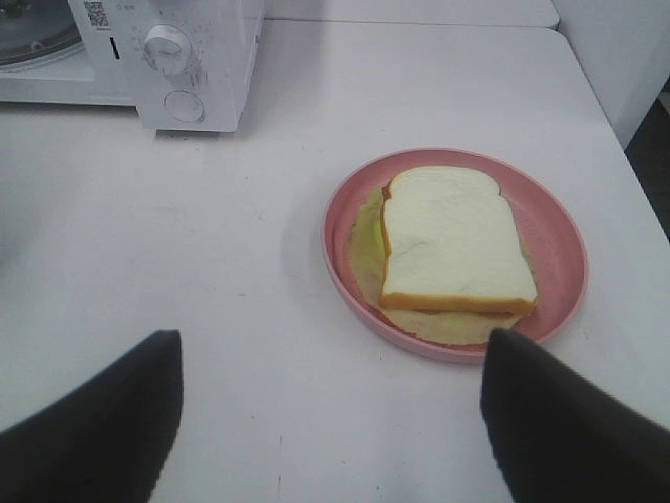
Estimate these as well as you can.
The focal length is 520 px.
Would you say the round button @ (184,107) is wider than 70 mm?
a) No
b) Yes
a
please estimate depth for the white microwave @ (169,58)
a) 246 mm
b) 436 mm
b
At what distance from the camera does the round button @ (184,107) appear?
a) 876 mm
b) 495 mm
b
Where along the depth axis is the pink plate @ (550,233), counting from the camera?
a) 452 mm
b) 698 mm
a
